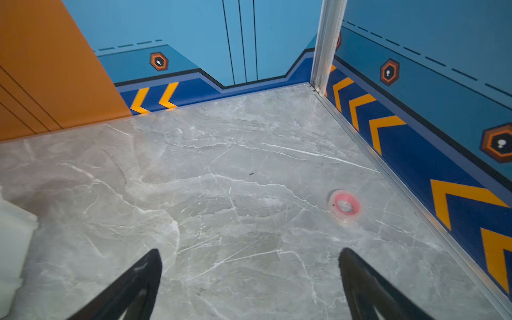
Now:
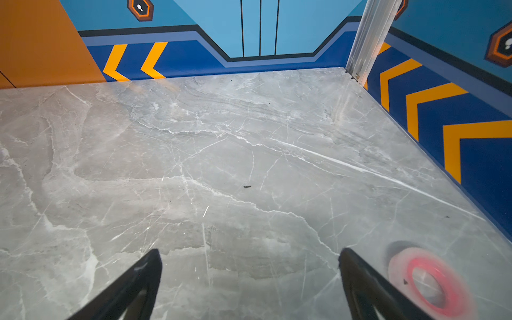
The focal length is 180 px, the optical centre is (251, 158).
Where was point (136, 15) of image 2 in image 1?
[156, 67]
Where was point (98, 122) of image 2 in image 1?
[144, 147]
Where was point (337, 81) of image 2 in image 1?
[302, 96]
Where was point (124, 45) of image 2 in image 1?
[147, 88]
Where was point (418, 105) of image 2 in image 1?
[356, 107]
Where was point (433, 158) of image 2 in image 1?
[367, 141]
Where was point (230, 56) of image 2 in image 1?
[225, 85]
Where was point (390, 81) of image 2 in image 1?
[339, 91]
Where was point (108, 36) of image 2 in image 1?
[135, 83]
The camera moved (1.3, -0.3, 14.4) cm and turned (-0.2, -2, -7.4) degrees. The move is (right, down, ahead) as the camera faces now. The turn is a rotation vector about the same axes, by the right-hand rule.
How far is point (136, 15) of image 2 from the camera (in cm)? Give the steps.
Match in image 1: (156, 67)
Lens distortion: small, but non-square pixels can throw off triangulation
Estimated depth ≈ 34.0 cm
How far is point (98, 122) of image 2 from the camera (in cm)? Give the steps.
Match in image 1: (144, 147)
Lens distortion: small
With the camera's turn undone = (144, 147) rotated by (0.2, 2, 7.4) degrees = (155, 134)
Parallax in x = 155 − 98 = 57 px
Pixels from centre = 155 − 251 = -96 px
Depth = (focal length × move right − pixels from centre × move ahead) / parallax = (180 × 1.3 − (-96) × 14.4) / 57 = (234 − (-1382.4)) / 57 = 1616.4 / 57 = 28.4 cm
